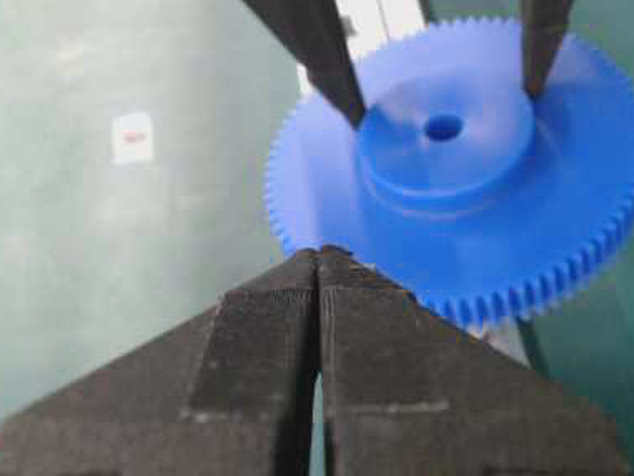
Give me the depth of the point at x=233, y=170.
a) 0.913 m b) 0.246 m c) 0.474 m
c
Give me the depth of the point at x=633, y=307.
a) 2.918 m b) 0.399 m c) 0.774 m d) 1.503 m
b
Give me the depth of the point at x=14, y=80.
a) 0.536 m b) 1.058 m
a
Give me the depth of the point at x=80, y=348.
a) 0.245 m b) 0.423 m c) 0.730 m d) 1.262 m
b
